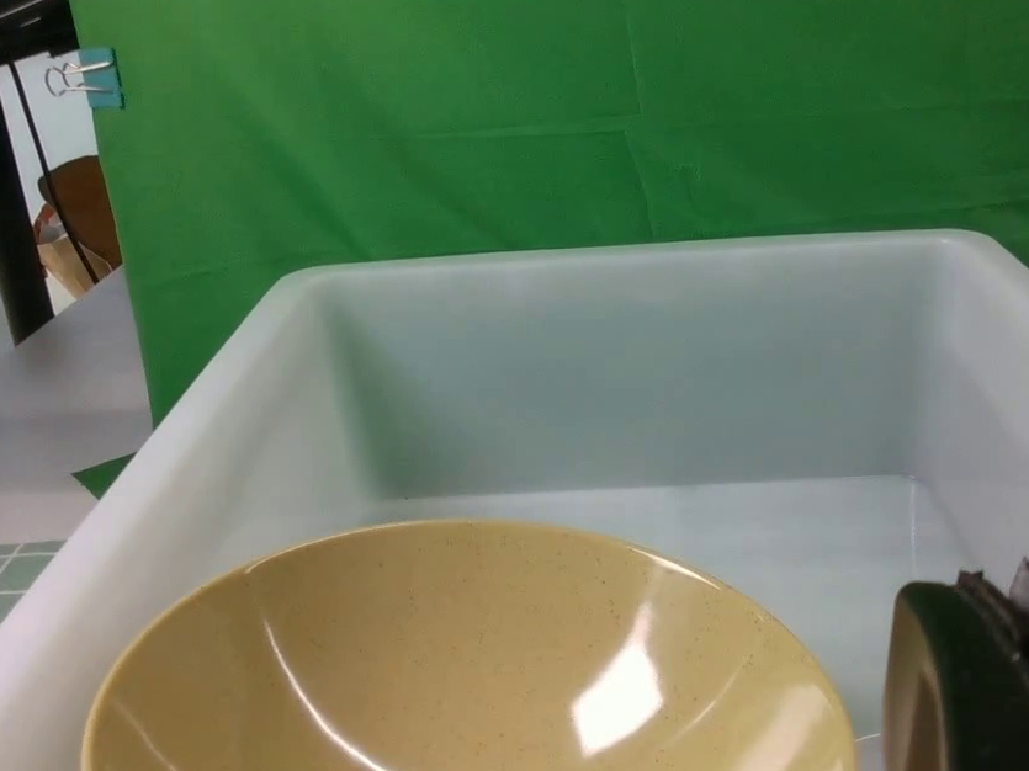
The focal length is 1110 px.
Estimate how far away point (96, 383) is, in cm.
90.6
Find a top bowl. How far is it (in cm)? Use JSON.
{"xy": [466, 675], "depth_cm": 42.0}
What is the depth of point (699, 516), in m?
0.650
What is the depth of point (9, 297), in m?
1.102
